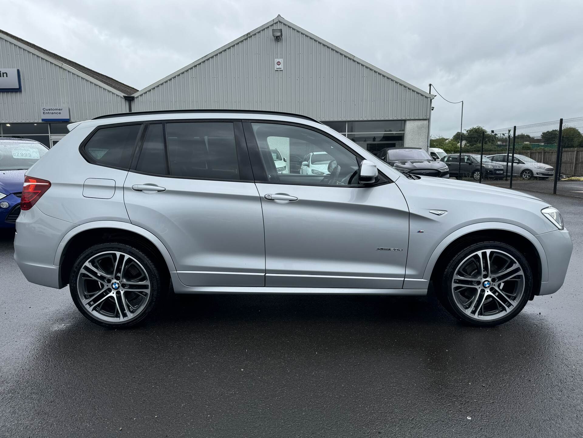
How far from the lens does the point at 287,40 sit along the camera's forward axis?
2044cm

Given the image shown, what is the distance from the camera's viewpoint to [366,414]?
7.98 feet

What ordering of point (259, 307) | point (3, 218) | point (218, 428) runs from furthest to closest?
1. point (3, 218)
2. point (259, 307)
3. point (218, 428)

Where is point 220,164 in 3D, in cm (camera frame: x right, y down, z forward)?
(-60, -46, 350)

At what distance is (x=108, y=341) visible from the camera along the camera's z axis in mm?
3406

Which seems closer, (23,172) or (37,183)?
(37,183)

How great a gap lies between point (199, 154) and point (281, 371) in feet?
6.16

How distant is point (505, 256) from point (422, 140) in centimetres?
1840

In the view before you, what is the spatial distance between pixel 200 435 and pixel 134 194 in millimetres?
1972

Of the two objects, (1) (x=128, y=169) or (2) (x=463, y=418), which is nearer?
(2) (x=463, y=418)

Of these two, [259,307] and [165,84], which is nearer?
[259,307]

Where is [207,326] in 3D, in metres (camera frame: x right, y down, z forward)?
(-0.75, 0.95, 3.67)

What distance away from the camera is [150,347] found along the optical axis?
10.8ft

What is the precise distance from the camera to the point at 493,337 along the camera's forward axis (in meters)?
3.42

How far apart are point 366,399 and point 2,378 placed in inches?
96.8

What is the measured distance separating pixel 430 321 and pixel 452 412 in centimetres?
138

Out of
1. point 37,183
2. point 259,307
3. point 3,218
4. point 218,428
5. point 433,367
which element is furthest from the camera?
point 3,218

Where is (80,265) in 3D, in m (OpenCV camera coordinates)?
(-1.77, 0.39, 3.48)

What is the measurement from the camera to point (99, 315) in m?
3.58

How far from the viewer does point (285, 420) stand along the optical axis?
2.38 m

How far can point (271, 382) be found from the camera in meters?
2.78

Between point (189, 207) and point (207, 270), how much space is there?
1.79 ft

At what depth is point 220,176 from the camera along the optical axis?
3465 millimetres
